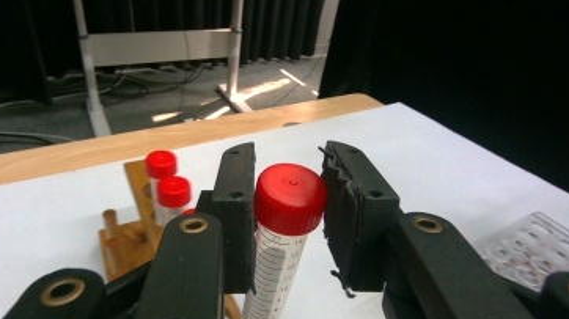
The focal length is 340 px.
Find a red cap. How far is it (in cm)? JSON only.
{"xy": [291, 192], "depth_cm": 8.7}
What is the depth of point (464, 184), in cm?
47.8
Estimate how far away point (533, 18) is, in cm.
92.4
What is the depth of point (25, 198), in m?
0.361
